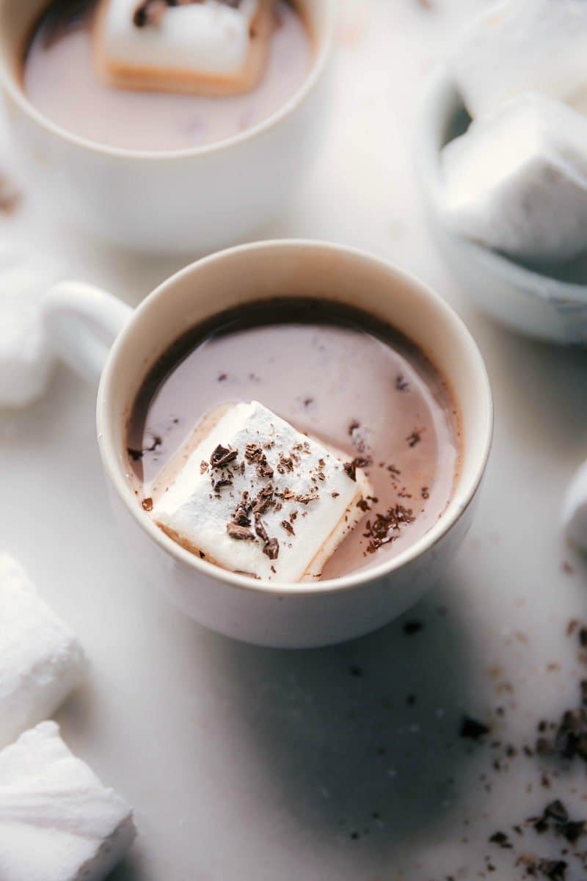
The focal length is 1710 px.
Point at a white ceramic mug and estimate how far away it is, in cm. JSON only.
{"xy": [199, 304], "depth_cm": 41.6}
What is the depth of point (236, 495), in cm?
39.1
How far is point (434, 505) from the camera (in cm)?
39.9
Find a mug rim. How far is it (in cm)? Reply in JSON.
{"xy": [296, 587], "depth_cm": 37.1}
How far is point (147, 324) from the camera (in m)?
0.40
